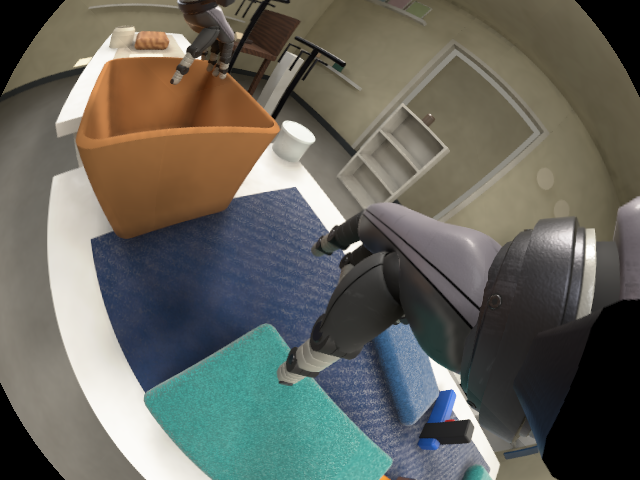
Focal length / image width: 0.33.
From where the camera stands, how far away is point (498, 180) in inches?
71.84

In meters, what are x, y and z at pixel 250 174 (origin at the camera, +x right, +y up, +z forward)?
(-0.175, 0.165, 0.493)

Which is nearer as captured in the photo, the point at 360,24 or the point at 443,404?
the point at 443,404

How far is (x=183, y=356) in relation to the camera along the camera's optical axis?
0.218m

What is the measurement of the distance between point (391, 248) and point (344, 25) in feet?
13.549

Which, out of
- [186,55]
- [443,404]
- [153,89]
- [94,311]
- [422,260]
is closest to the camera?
[422,260]

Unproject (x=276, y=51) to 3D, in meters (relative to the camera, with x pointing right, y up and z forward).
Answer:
(-0.473, 2.050, 1.612)

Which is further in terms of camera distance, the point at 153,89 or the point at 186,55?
the point at 153,89

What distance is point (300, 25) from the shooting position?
2.348 meters

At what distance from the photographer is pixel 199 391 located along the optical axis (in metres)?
0.144

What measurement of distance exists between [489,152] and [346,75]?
2.349 metres

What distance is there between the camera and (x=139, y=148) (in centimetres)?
14.3

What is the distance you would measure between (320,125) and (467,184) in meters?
2.376

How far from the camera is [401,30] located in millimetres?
1765

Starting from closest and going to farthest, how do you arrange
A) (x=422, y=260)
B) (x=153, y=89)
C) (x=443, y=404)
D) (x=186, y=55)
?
(x=422, y=260), (x=186, y=55), (x=153, y=89), (x=443, y=404)

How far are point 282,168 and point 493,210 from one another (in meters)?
2.645

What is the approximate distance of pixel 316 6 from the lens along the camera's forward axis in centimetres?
204.2

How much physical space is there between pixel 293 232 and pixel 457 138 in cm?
280.9

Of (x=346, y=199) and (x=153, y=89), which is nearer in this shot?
(x=153, y=89)

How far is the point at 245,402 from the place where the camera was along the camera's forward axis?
15.9cm

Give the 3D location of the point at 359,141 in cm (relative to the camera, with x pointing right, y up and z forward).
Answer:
(58.0, 144.7, 283.4)

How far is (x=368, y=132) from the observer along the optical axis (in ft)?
8.863

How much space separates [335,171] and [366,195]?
459 millimetres
